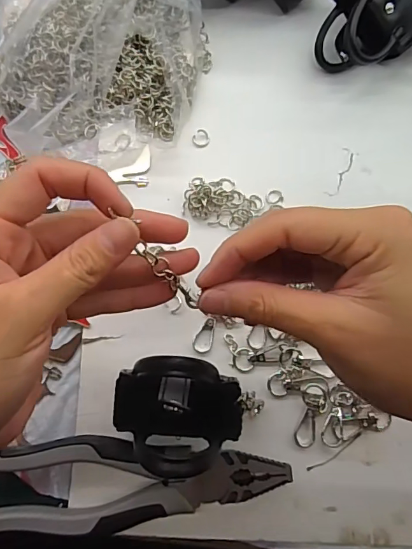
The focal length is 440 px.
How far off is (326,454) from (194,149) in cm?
23.4

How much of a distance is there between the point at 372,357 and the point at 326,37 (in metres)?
0.280

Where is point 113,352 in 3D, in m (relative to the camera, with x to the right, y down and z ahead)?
(-0.065, 0.053, 0.305)

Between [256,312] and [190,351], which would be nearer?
[256,312]

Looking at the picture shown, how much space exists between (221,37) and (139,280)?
0.849 ft

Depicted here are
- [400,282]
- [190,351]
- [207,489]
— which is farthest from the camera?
[190,351]

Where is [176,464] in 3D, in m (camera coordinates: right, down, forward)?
(-0.014, 0.087, 0.209)

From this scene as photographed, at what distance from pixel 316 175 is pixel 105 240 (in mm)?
218

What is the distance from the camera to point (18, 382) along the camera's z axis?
154 millimetres

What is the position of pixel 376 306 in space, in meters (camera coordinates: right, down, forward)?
(0.062, 0.011, 0.169)

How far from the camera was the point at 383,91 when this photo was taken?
35.4cm

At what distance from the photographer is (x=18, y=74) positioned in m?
0.320

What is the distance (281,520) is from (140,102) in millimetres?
305

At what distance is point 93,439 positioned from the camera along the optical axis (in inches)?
10.96

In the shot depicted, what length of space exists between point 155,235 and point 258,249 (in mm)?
46

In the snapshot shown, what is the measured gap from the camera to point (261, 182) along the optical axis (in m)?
0.338

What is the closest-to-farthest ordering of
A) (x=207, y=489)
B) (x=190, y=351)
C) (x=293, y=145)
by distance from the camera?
1. (x=207, y=489)
2. (x=190, y=351)
3. (x=293, y=145)

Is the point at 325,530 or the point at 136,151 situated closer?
the point at 325,530

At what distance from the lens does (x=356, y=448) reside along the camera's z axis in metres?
0.299

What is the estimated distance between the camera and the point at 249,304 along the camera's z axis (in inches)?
7.26

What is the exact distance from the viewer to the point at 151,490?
27.4 centimetres

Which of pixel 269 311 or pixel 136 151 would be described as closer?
pixel 269 311

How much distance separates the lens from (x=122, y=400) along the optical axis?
0.238m
